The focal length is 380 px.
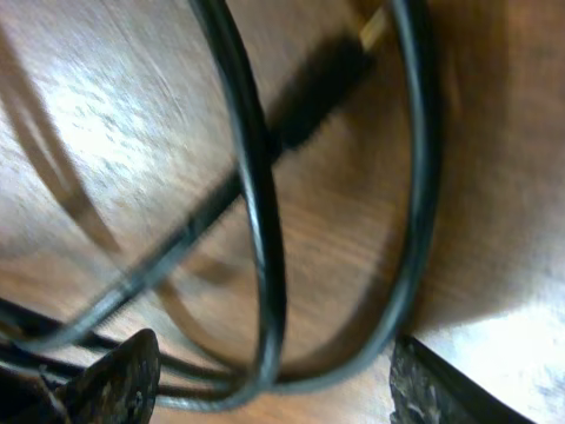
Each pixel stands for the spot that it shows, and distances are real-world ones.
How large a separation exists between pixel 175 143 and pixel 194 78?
0.058ft

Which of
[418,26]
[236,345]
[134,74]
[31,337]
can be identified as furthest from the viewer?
[31,337]

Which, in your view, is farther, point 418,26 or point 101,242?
point 101,242

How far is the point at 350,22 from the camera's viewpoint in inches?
2.84

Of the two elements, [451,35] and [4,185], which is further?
[4,185]

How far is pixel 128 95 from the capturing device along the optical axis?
0.318ft

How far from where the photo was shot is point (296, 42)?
0.253 ft

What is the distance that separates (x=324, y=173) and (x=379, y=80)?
0.91 inches

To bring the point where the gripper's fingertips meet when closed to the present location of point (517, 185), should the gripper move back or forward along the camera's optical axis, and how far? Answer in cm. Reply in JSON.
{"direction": "back", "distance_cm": 2.1}

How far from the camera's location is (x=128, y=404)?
0.077m

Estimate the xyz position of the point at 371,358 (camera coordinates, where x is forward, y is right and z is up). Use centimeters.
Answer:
(10.3, 2.4, -3.9)

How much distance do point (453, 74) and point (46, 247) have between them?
14.1cm

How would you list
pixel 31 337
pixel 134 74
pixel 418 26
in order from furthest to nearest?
pixel 31 337, pixel 134 74, pixel 418 26

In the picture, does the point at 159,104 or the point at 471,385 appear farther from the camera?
the point at 159,104

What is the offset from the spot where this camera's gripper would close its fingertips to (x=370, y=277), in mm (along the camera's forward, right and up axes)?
(-1, 23, 19)

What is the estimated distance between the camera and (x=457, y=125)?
73 millimetres

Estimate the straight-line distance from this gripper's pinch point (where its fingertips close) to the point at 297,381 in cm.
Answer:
2.9

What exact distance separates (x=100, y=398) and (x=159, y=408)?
10.4cm

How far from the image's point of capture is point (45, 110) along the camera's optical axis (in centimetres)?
10.9

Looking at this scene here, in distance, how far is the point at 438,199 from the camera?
0.080 m

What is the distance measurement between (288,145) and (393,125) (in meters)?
0.023

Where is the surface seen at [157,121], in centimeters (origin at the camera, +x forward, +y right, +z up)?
(9.7, -3.2, 2.3)

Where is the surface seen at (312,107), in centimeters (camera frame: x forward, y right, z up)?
(8.0, 0.6, 2.2)

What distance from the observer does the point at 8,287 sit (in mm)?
160

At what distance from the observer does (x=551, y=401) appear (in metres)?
0.091

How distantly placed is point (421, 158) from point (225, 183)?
0.047 meters

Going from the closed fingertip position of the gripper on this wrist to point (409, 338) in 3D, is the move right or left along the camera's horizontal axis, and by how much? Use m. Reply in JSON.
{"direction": "right", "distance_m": 0.030}
